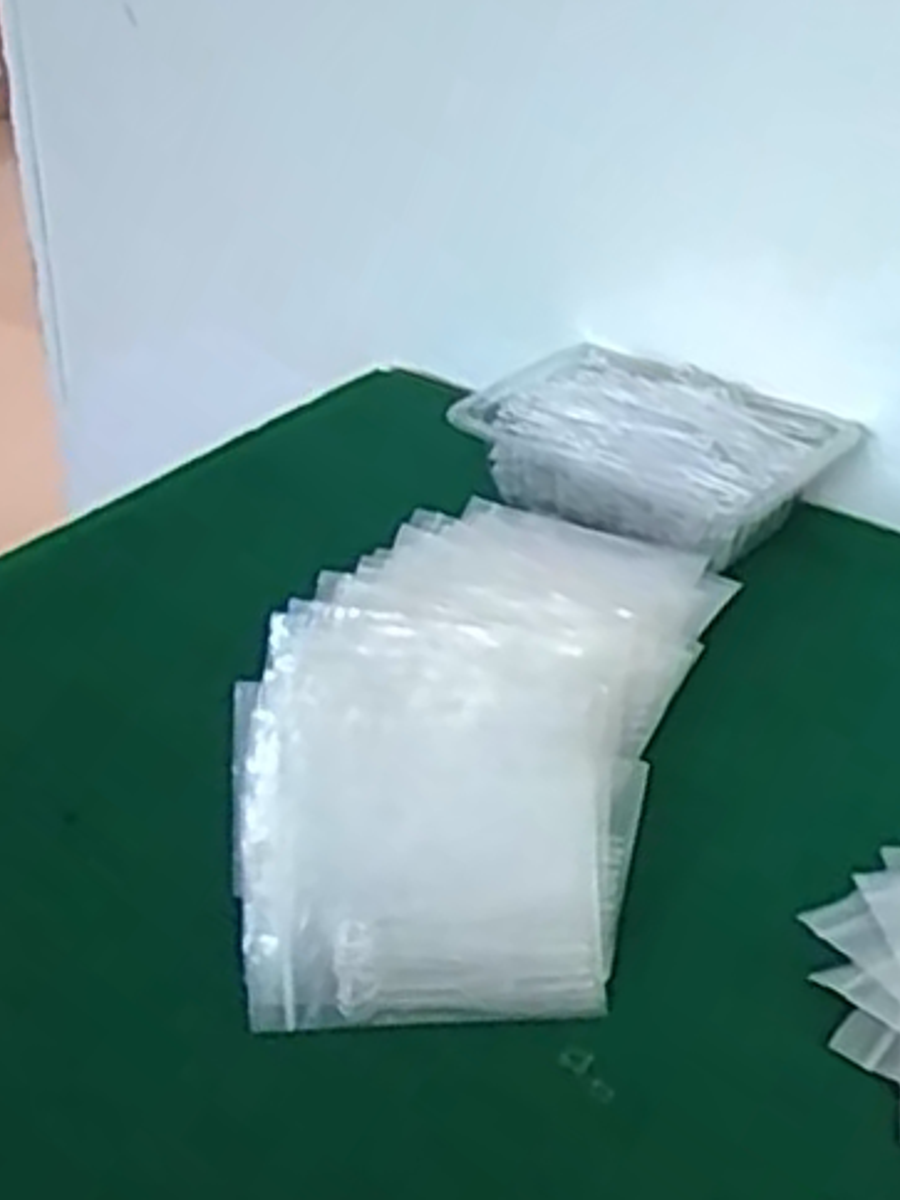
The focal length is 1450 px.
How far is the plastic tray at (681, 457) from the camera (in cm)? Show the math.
Edges: (455, 402), (789, 510)
Actual size ≈ 18.4 cm
Size in the image = √((789 - 455)² + (510 - 402)²) = 351 px
Depth = focal length × actual size / size in the image = 1450 × 18.4 / 351 = 76.0 cm
